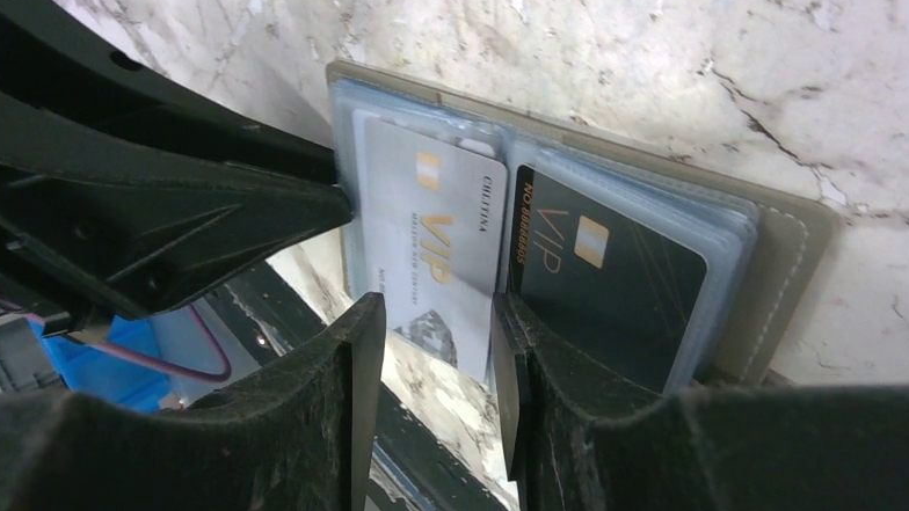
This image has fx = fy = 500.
For the next grasp on the black card, shift left or shift right?
Answer: Right
